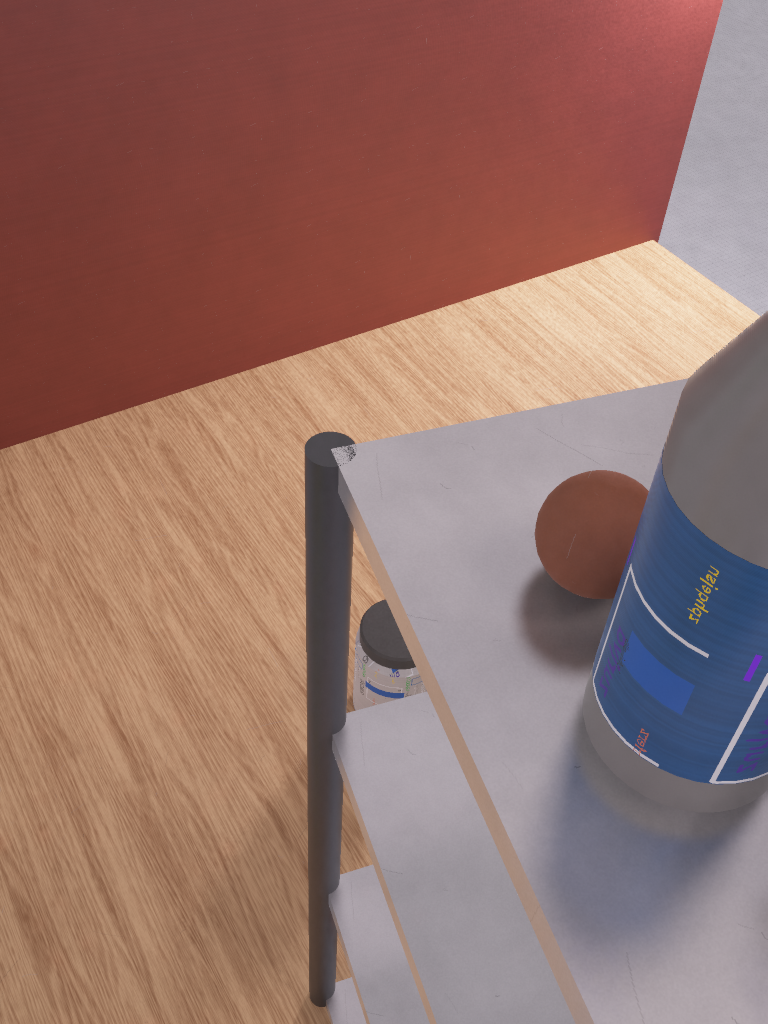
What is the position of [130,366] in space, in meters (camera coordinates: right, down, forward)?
(-0.283, -0.162, 1.158)

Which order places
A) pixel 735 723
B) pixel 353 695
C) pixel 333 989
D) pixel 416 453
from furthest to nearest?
pixel 353 695 > pixel 333 989 > pixel 416 453 > pixel 735 723

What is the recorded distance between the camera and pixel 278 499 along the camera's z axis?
3.623ft

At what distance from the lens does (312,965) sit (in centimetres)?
69.9

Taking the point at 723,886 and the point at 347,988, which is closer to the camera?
the point at 723,886

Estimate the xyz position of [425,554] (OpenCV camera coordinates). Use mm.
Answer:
(14, 14, 338)

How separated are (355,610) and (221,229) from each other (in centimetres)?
43.4

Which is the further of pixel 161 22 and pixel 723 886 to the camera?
pixel 161 22

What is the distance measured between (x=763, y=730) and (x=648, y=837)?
46 mm

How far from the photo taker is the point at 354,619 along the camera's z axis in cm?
99.6

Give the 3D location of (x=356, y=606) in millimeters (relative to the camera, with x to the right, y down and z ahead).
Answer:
(-27, 92, 1008)

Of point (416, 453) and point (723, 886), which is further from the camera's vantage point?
point (416, 453)

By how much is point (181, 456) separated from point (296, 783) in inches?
16.69

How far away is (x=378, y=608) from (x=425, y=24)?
2.051 ft

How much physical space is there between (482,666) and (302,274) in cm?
96.0

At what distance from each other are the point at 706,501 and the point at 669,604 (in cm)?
3.3

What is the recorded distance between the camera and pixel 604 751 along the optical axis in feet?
0.935

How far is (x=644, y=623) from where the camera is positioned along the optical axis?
0.248 meters

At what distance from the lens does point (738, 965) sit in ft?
0.820

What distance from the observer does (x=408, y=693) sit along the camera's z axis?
2.825 feet

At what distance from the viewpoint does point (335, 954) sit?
692 millimetres

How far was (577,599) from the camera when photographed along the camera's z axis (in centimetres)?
32.8

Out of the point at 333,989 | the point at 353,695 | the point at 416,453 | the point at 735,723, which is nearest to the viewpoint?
the point at 735,723
